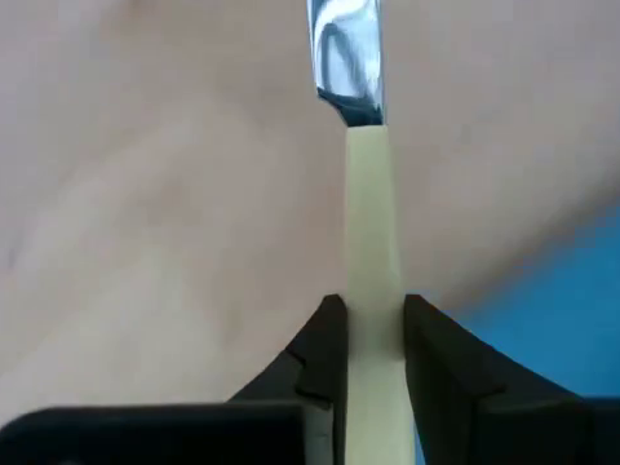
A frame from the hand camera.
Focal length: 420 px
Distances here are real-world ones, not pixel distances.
the spot at 572,406 / the spot at 463,342 distance ... 0.04 meters
Euclidean the spot at 278,213–the spot at 309,351 ... 0.12 meters
distance from the spot at 424,56 to the spot at 184,380 ... 0.18 meters
front-most of the spot at 309,351, the spot at 572,406 ... the spot at 572,406
